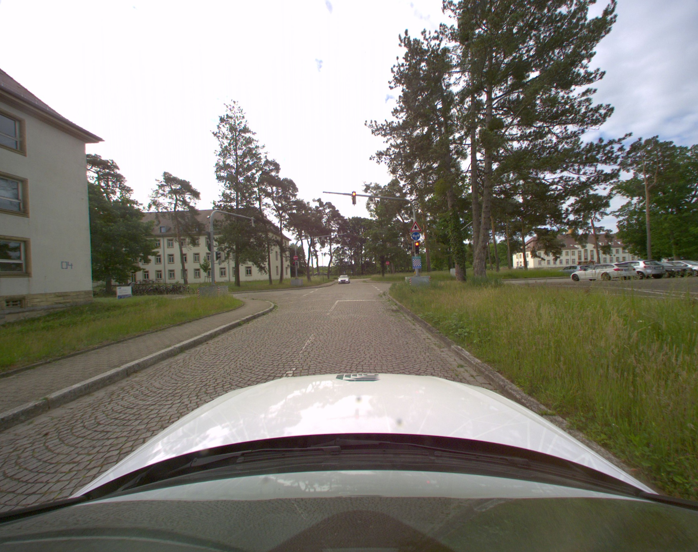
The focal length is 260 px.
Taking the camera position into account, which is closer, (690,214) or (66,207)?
(66,207)

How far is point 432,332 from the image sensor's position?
6.64m

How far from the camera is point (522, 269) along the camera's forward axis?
112ft

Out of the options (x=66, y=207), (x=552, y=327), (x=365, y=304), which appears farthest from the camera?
(x=66, y=207)

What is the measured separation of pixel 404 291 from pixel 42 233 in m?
22.1

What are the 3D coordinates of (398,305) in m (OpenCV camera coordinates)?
(2.07, 1.41, 12.16)

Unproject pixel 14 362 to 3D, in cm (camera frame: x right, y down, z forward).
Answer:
(-598, 154, 461)

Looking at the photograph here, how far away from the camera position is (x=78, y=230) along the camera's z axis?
59.3ft

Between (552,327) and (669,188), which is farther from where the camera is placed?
(669,188)

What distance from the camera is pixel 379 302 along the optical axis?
13.8 meters

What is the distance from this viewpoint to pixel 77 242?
58.9ft

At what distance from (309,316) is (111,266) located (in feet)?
114

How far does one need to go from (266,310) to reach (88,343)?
626cm

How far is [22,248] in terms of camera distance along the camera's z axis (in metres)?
15.1

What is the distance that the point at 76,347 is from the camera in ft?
18.8

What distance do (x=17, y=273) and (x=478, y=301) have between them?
23709 mm

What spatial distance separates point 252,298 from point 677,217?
85.6 metres

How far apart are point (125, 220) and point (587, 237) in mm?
105273

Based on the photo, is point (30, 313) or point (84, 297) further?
point (84, 297)

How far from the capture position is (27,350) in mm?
5111

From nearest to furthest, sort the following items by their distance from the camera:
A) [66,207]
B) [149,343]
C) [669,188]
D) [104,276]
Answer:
[149,343] < [66,207] < [104,276] < [669,188]

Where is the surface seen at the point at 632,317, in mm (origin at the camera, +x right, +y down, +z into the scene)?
(4184, 641, 3919)

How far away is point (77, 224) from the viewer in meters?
18.0
